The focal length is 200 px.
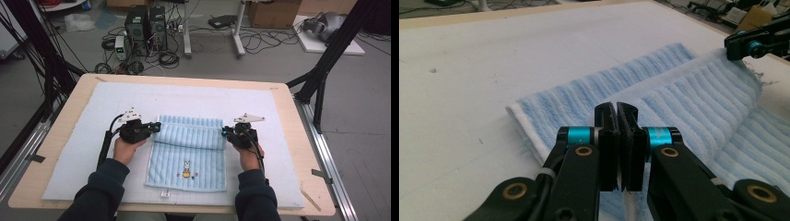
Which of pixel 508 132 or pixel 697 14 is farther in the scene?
pixel 697 14

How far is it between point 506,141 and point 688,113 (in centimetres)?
15.9

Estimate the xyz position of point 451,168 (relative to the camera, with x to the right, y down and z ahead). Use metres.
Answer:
(-0.092, 0.038, 0.129)

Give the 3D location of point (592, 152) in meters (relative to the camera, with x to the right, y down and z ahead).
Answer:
(-0.001, 0.015, 0.070)

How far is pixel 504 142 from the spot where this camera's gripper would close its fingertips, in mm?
88

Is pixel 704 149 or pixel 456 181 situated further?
pixel 704 149

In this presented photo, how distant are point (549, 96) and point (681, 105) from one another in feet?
0.400

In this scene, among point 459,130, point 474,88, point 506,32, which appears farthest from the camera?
point 506,32

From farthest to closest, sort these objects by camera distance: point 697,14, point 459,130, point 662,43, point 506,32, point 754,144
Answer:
point 697,14
point 662,43
point 506,32
point 754,144
point 459,130

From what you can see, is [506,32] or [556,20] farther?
[556,20]

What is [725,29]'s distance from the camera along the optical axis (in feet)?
8.972

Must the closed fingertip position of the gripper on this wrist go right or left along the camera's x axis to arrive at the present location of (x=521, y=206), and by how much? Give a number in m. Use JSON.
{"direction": "left", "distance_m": 0.029}

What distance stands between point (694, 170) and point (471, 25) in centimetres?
31.0

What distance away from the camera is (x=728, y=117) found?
0.639ft

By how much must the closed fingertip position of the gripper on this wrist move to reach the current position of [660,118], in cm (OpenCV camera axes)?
(4.6, 0.1, 5.6)

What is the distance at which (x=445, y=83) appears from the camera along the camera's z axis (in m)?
0.180

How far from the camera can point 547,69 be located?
0.226 meters

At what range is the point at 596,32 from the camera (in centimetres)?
32.5

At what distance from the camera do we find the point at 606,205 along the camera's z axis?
109 millimetres

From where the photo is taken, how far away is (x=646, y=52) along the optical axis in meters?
0.309

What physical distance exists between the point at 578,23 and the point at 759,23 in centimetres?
292.6

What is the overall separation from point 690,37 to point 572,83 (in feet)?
1.089

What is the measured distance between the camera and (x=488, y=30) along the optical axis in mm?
263

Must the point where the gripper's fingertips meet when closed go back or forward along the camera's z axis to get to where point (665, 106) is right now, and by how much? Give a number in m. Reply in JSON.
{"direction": "forward", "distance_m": 0.066}

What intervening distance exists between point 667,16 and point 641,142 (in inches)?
19.53

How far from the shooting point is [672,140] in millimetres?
81

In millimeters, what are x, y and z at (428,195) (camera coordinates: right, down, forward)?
(-96, 50, 115)
